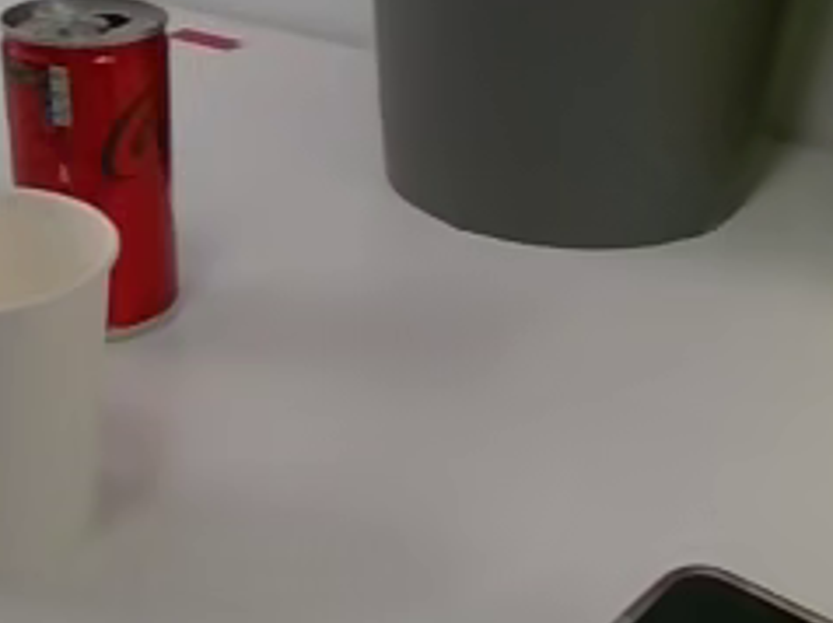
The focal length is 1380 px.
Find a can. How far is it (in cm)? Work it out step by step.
Position in the image: (85, 96)
Opposite edges: (10, 168), (168, 160)
Size in pixels = sqrt((168 - 10)**2 + (168 - 160)**2) = 158 px
Actual size ~ 4.9 cm
Distance = focal length * actual size / size in pixels = 1380 * 4.9 / 158 = 42.8 cm
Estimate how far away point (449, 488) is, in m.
0.390
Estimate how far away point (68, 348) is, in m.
0.324
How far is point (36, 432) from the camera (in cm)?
32.7
